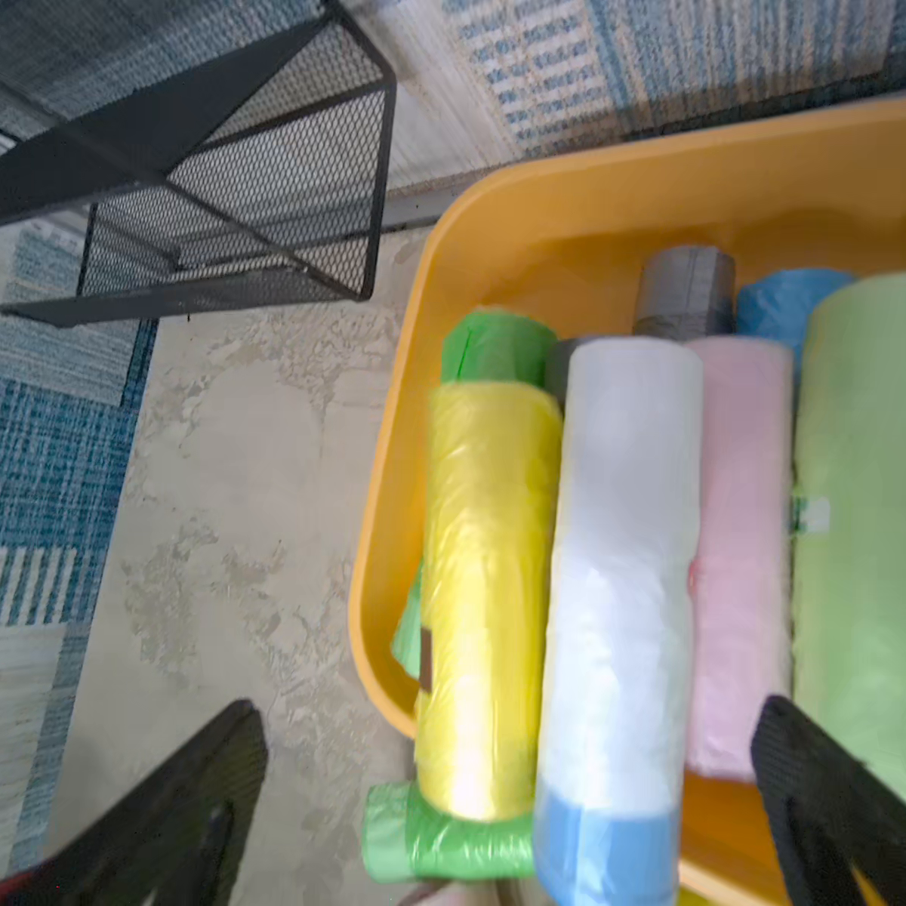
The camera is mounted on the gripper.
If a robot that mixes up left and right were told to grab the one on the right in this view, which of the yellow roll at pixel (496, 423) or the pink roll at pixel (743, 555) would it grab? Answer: the yellow roll
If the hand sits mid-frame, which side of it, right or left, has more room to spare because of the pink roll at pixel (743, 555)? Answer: left
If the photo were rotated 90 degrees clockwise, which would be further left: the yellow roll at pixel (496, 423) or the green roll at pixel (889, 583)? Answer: the green roll
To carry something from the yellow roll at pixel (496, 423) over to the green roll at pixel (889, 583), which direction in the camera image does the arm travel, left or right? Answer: right
